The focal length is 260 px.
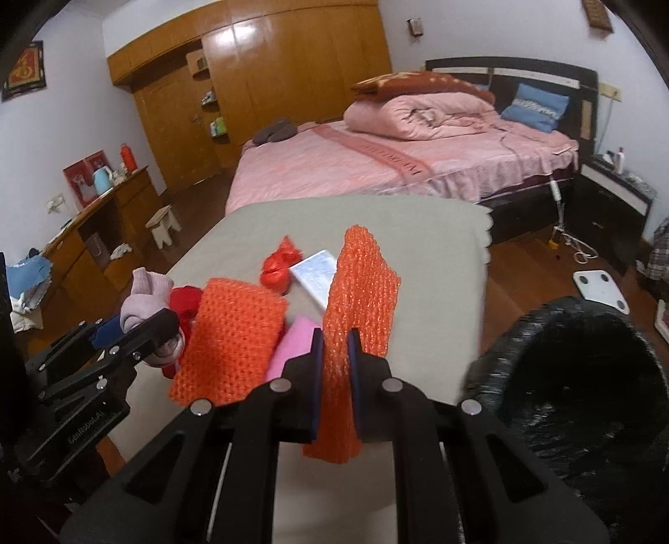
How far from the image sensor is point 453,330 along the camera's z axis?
0.256m

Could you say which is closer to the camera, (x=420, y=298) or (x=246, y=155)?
(x=420, y=298)

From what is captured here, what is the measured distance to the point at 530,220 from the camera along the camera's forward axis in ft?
3.368

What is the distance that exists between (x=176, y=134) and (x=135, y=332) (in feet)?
13.219

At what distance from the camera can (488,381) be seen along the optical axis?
0.553 feet

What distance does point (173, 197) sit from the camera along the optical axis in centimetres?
312.2

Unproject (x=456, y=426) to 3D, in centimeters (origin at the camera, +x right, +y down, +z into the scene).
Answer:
(3.6, 4.6, 6.1)

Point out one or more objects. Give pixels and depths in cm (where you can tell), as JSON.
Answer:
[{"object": "pink bed", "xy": [397, 159], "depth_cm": 87.9}, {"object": "white scale", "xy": [600, 288]}, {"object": "crumpled red bag", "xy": [280, 268], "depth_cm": 33.4}, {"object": "small stool", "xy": [163, 224], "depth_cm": 173.7}, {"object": "white packet", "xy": [315, 276], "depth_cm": 31.8}, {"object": "orange foam net", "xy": [359, 284]}]

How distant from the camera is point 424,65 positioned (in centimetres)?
200.6

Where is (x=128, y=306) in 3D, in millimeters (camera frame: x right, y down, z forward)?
(-135, 21, 126)

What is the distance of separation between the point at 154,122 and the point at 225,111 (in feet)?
4.304

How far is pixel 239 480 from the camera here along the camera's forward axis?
4.1 centimetres

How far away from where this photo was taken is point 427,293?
304 mm

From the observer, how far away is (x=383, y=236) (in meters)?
0.407

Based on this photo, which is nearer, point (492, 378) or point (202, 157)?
point (492, 378)

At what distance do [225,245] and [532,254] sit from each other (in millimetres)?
1269

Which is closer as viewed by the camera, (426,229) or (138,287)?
(138,287)

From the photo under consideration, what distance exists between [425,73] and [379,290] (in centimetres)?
148.1
